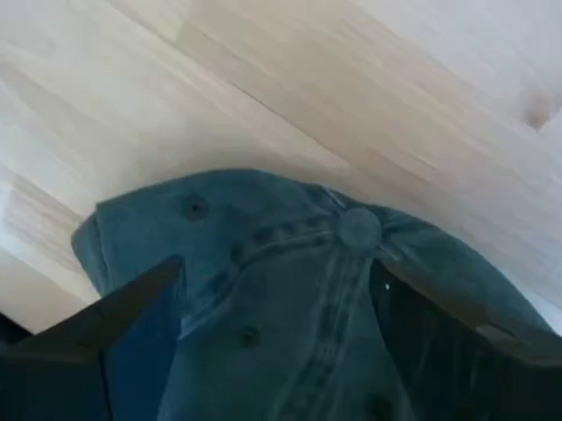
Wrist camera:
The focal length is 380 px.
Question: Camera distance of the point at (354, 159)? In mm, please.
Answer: 155 mm

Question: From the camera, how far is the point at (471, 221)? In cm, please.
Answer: 15.7 cm

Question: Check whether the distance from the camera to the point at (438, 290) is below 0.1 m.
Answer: yes

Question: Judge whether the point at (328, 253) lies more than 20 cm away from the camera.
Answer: no

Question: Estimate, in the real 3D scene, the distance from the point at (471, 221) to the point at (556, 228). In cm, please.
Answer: 3.0 cm

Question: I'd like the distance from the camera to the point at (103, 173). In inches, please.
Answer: 6.9 in

